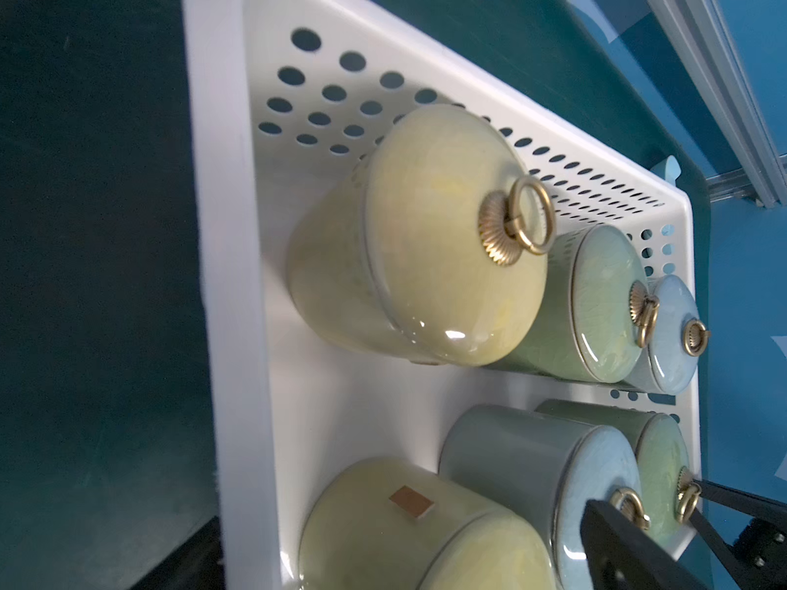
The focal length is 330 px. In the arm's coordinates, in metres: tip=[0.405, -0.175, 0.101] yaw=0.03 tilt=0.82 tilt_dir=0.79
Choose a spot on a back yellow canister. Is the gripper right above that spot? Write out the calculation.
Back yellow canister: pixel (419, 245)
Spot straight below the gripper: (322, 442)
Offset right in the image ≈ -0.002 m
Offset up in the image ≈ 0.071 m
Image right, in the arm's axes = (cos(yaw), sin(yaw)) = (cos(0.03), sin(0.03)) = (1.000, 0.030)
Image up, in the arm's axes = (-sin(yaw), cos(yaw)) = (-0.030, 1.000)
Move = offset right · image right + offset up · image up = -0.002 · (1.000, 0.030) + 0.071 · (-0.030, 1.000) = (-0.004, 0.071) m
Target = tip + move = (0.405, -0.175) + (-0.004, 0.071) = (0.401, -0.104) m
Distance to move = √((-0.004)² + 0.071²) = 0.071 m
Lined up (within 0.02 m)? 0.071 ≥ 0.02, so no
